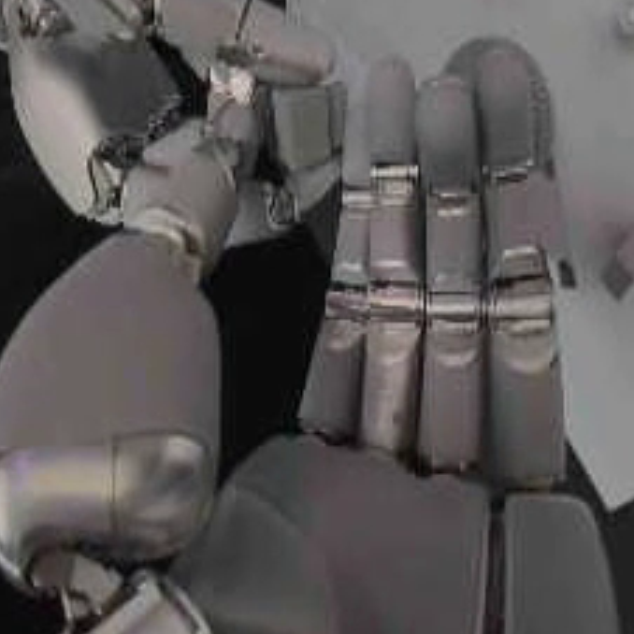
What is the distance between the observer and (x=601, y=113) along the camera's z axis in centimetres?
11.0

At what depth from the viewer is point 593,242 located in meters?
0.13

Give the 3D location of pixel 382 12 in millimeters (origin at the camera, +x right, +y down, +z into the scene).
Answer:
(42, -144, 197)

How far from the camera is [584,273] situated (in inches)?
5.60

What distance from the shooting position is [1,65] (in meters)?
1.13

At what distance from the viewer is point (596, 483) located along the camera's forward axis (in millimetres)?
162

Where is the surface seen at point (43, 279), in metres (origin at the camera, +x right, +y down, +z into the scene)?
(-0.667, -0.048, 0.793)

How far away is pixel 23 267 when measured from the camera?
80.1cm

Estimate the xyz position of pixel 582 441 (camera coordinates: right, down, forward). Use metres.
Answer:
(0.131, 0.055, 0.166)

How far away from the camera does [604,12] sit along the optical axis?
3.65 inches

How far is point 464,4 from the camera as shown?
0.477 feet

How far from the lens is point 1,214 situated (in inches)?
34.52
